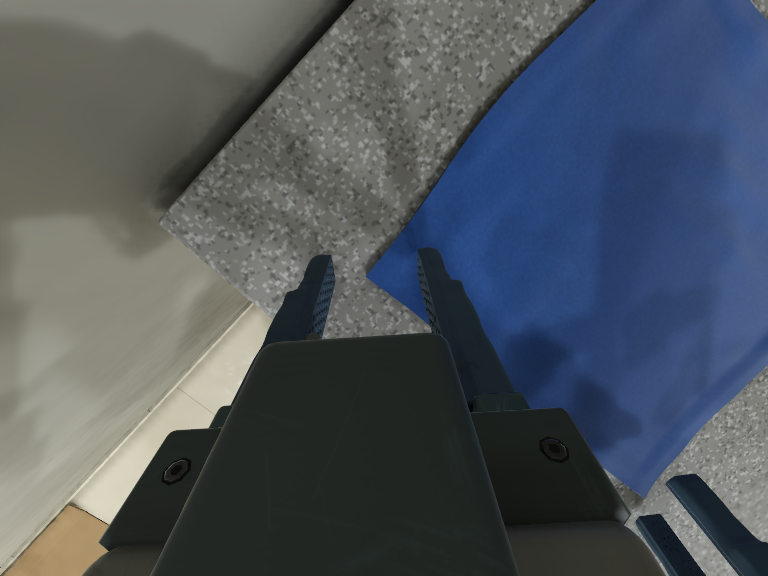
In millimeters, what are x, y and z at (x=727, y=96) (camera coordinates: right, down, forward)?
(205, -114, 185)

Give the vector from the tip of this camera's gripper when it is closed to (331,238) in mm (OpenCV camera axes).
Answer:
(-26, -17, 12)

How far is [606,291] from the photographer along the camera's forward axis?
0.199m

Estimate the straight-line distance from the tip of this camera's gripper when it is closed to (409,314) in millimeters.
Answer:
43

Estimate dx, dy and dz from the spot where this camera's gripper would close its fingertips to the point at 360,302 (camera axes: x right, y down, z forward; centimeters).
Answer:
(-1.0, 2.1, 2.0)

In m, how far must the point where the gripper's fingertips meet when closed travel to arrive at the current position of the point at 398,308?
0.037

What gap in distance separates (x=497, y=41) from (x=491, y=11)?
0.049 ft

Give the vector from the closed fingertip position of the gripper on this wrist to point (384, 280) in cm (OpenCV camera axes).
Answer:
(0.5, 0.8, 1.3)

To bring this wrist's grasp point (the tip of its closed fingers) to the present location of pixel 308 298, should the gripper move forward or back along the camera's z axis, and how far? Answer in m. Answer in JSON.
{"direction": "back", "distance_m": 0.043}

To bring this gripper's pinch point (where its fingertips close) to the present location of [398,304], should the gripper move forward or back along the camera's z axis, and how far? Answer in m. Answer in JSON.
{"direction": "forward", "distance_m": 0.023}

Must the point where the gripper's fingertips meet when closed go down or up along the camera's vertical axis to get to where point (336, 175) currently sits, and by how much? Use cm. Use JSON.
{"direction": "up", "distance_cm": 5.1}

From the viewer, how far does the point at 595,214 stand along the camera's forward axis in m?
0.189

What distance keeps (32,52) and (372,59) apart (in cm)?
13.5

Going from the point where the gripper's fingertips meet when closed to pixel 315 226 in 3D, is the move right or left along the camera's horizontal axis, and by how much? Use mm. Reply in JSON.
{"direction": "left", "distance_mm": 35}

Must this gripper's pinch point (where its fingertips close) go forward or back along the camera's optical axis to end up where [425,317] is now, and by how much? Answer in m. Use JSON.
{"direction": "forward", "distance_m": 0.021}

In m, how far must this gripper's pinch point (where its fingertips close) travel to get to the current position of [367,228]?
0.027

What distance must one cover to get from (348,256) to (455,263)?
0.064 meters

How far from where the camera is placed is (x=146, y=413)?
1019 millimetres

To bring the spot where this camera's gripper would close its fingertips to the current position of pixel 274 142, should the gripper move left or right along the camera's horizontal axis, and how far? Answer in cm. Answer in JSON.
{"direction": "left", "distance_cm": 5.5}

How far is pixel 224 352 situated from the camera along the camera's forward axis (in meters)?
1.100
